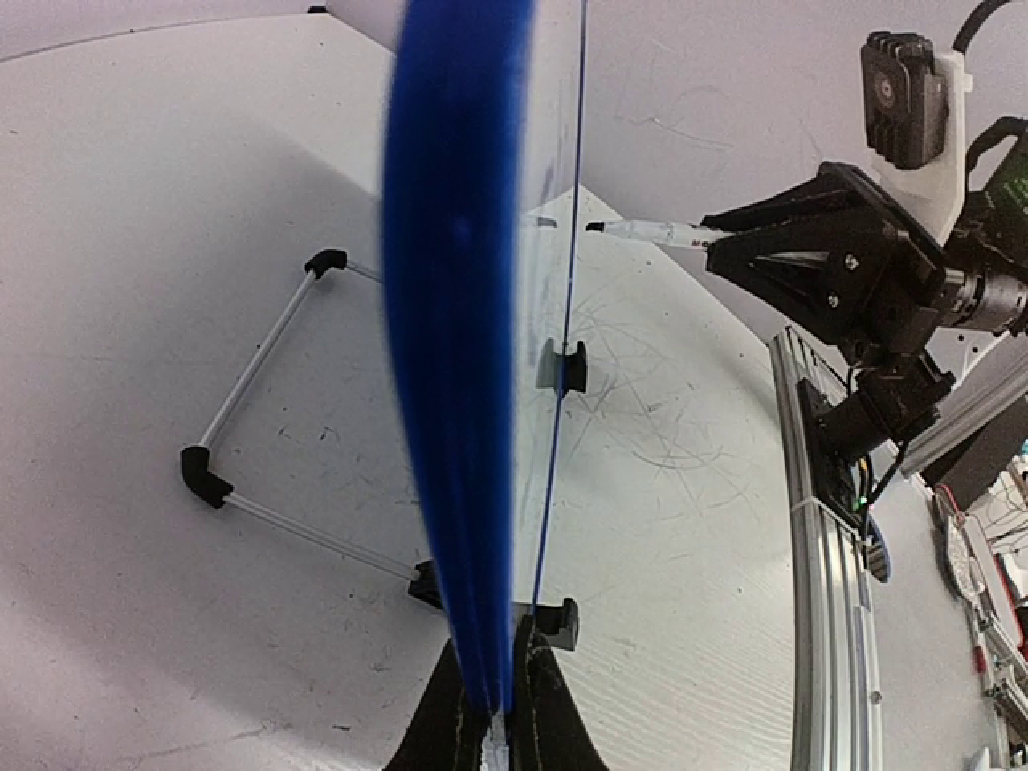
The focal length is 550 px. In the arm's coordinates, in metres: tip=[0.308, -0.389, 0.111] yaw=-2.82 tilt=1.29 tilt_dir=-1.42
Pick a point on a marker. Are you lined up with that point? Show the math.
Marker: pixel (686, 236)
Where the gripper would land, going straight down: (342, 719)
Error right in the image ≈ 0.064 m
Error up in the image ≈ 0.156 m
Image right, in the arm's axes = (cos(yaw), sin(yaw)) = (cos(-2.82), sin(-2.82)) = (-0.949, -0.316)
Image up, in the arm's axes = (-sin(yaw), cos(yaw)) = (0.316, -0.949)
Move = error right × image right + error up × image up = 0.064 × (-0.949, -0.316) + 0.156 × (0.316, -0.949) = (-0.011, -0.168) m
Target = tip + move = (0.308, -0.389) + (-0.011, -0.168) = (0.297, -0.557) m
Distance to move = √((-0.011)² + (-0.168)²) = 0.168 m
Lined up (within 0.02 m)? 0.168 ≥ 0.02, so no
